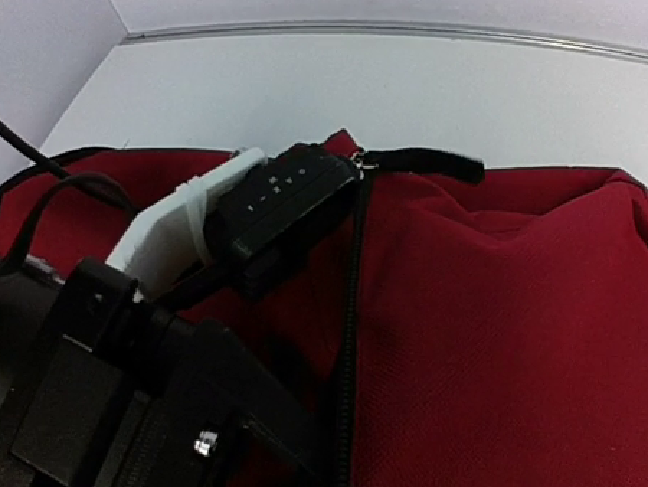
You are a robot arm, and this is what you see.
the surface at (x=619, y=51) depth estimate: 429 mm
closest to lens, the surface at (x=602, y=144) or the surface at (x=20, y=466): the surface at (x=20, y=466)
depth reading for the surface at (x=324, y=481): 106 mm
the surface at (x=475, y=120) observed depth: 409 mm
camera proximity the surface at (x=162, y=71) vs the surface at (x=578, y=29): the surface at (x=578, y=29)
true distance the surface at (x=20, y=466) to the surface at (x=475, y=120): 409 mm
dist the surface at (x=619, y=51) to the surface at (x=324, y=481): 515 mm
